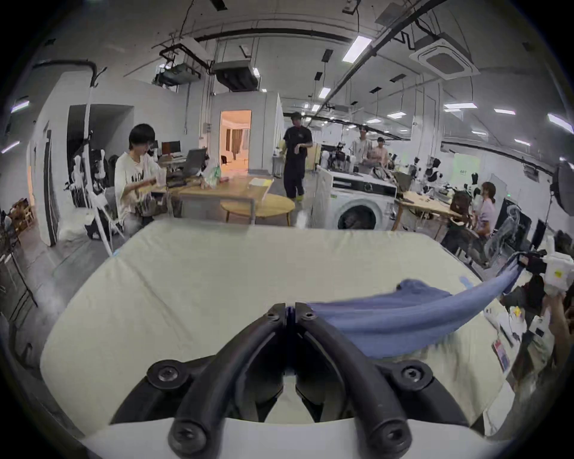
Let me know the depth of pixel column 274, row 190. It's roughly 423 centimeters from the lens.
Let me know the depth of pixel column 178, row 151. It's roughly 410 centimeters from the lens.
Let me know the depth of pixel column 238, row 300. It's roughly 47 centimeters from the lens.
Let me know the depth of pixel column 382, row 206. It's roughly 126 centimeters from the lens.
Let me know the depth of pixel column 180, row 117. It's roughly 398 centimeters from the lens.
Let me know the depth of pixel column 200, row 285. It's roughly 49 centimeters from the lens.
